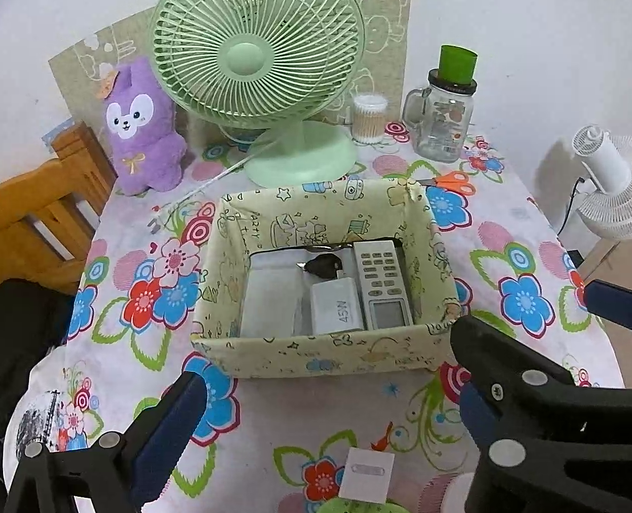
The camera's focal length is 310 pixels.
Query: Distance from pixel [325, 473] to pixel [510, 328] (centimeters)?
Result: 24 cm
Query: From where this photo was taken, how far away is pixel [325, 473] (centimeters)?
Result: 22 cm
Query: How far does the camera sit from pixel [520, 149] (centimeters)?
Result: 61 cm
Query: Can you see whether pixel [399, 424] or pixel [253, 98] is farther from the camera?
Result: pixel [253, 98]
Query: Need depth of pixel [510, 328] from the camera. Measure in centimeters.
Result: 28 cm
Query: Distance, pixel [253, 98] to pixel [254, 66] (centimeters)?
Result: 4 cm
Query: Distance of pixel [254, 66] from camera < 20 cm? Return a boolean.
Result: false
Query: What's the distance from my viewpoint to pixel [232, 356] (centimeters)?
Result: 22 cm
